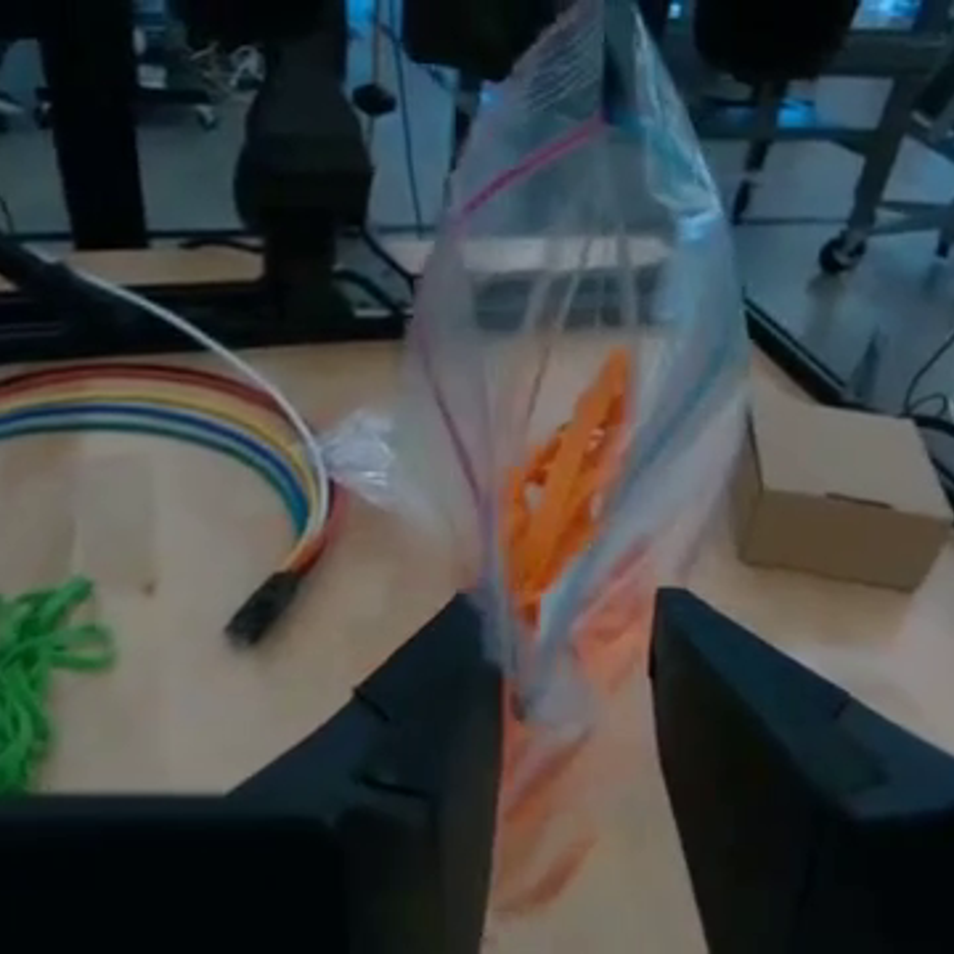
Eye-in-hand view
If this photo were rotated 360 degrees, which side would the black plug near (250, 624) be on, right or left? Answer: Left.
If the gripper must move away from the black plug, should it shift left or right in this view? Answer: Right.
